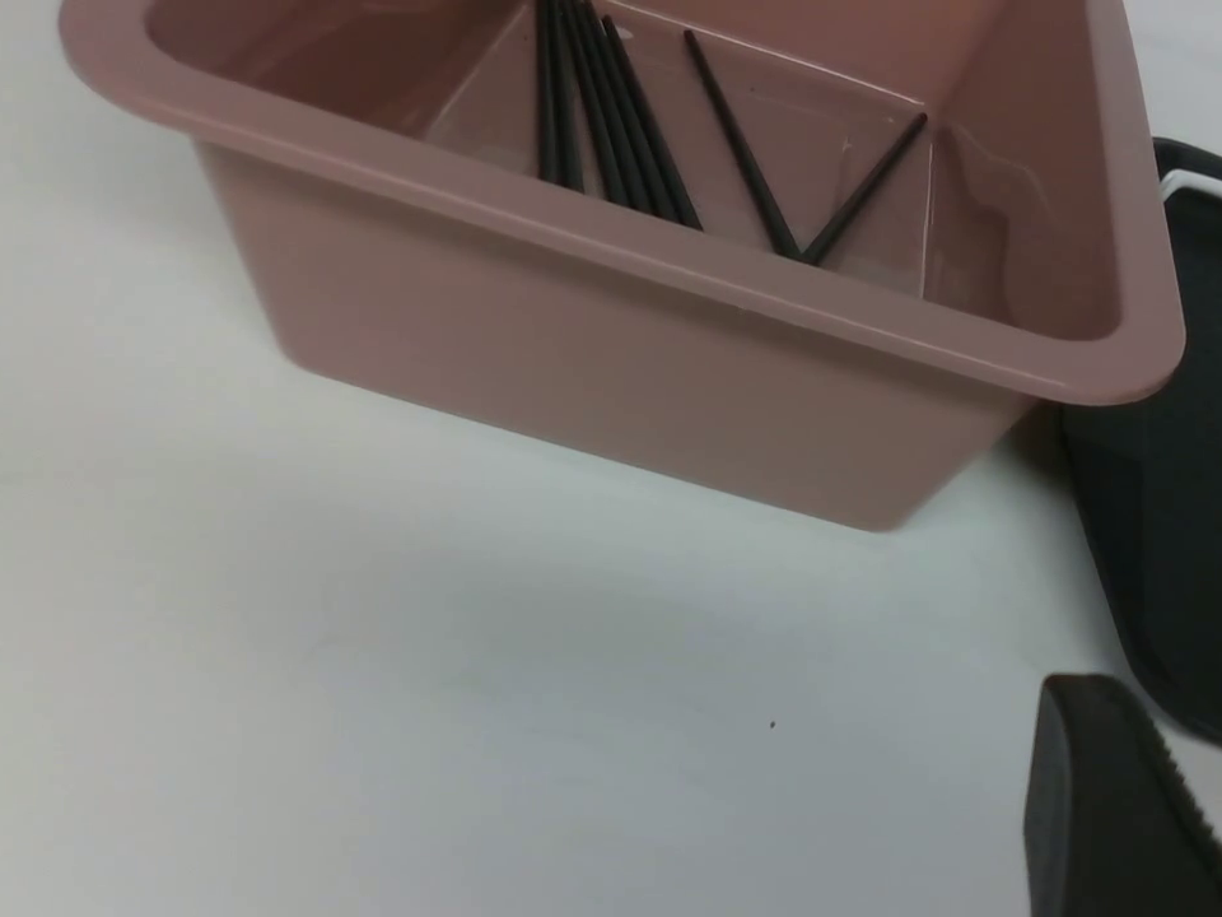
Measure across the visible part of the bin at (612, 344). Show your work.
Physical size ~ 18.7 cm
Edge pixels: (246, 265), (1172, 265)
Size in pixels = 1172 - 246 = 926 px
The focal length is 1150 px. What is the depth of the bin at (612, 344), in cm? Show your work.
Distance = focal length * physical size / size in pixels = 1150 * 18.7 / 926 = 23.2 cm
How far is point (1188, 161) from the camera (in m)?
0.439
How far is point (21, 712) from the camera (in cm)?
19.0
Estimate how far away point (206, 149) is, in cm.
20.0
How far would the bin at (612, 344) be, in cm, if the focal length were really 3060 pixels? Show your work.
Distance = focal length * physical size / size in pixels = 3060 * 18.7 / 926 = 61.8 cm
